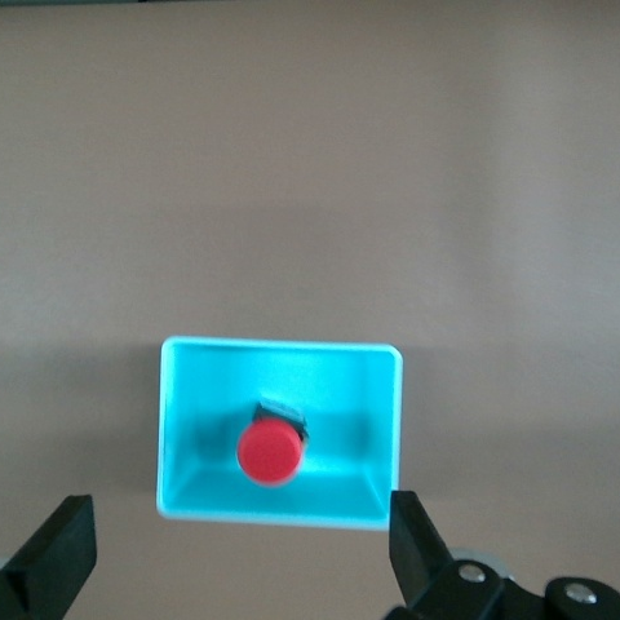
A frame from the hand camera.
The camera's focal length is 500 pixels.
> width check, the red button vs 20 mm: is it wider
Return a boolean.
true
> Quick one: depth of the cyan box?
370 mm
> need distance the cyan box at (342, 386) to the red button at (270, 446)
96 mm
